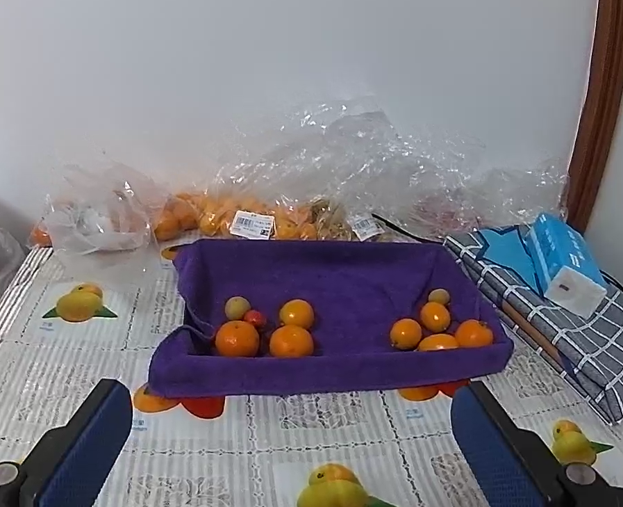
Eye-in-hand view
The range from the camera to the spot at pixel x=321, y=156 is 643 millimetres.
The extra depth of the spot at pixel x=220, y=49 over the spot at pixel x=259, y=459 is 254 millimetres.
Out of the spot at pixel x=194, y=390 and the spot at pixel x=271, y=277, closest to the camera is the spot at pixel x=194, y=390.
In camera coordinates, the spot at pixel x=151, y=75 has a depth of 560 millimetres.
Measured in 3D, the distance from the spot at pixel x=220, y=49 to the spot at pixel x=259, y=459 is 533 millimetres.
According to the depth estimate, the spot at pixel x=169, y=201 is 596 millimetres from the camera.
